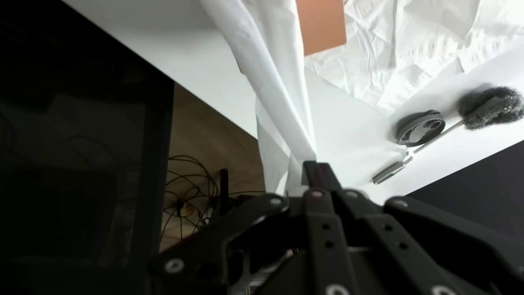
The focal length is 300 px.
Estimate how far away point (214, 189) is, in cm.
193.0
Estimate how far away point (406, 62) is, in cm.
47.7
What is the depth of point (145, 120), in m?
0.55
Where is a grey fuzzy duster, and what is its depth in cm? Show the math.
Pixel: (491, 107)
Edges: (487, 88), (495, 124)
Span in the image = √((495 - 487)² + (124 - 88)²) = 37 px
Physical span ≈ 6.4 cm
Distance from the camera = focal length · physical span / span in the image = 300 · 6.4 / 37 = 51.9 cm
